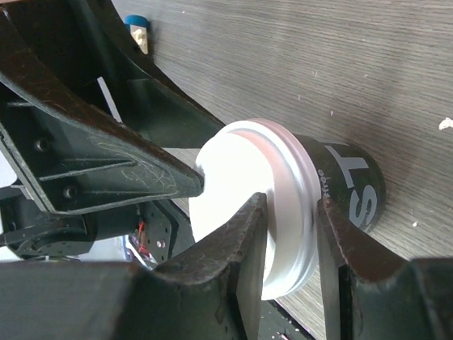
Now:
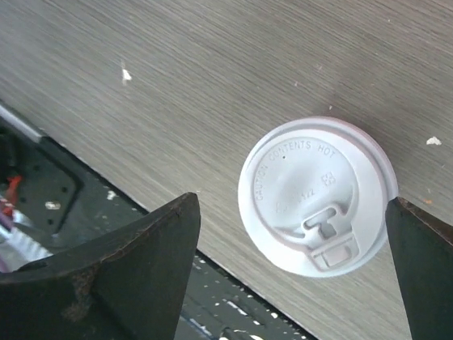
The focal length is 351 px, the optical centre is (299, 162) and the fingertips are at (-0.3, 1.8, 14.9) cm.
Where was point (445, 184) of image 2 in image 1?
out of view
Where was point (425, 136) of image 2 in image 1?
[435, 120]
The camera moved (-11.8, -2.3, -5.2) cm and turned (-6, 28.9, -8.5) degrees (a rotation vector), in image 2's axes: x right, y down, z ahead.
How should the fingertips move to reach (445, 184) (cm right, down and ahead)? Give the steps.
In image 1: out of view, so can't triangulate
Estimated depth ≈ 26.3 cm
Right of the camera = (x − centre x) × depth ÷ focal length = (445 − 299) × 26.3 ÷ 351 = 10.9 cm
Down from the camera = (y − centre y) × depth ÷ focal length = (184 − 162) × 26.3 ÷ 351 = 1.6 cm
From the fingertips = (right, down, depth) − fingertips = (10.9, 1.6, 26.3) − (-0.3, 1.8, 14.9) = (11.2, -0.2, 11.4) cm
Is that point where the fingertips would close? no
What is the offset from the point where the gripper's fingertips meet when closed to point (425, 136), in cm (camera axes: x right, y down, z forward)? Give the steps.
In image 1: (435, 120)
Lens distortion: small
Corrected for the turn = (435, 120) rotated by (6, -28.9, 8.5) degrees = (260, 92)
Parallax in x = 260 − 425 = -165 px
Pixels from centre = 260 − 299 = -39 px
Depth = (focal length × move right − pixels from centre × move ahead) ÷ parallax = (351 × (-11.8) − (-39) × (-5.2)) ÷ (-165) = (-4141.8 − 202.8) ÷ (-165) = -4344.6 ÷ (-165) = 26.3 cm
Right of the camera = (x − centre x) × depth ÷ focal length = (425 − 299) × 26.3 ÷ 351 = 9.4 cm
Down from the camera = (y − centre y) × depth ÷ focal length = (136 − 162) × 26.3 ÷ 351 = -1.9 cm
From the fingertips = (right, down, depth) − fingertips = (9.4, -1.9, 26.3) − (-0.3, 1.8, 14.9) = (9.7, -3.7, 11.4) cm
Is that point where the fingertips would close? no
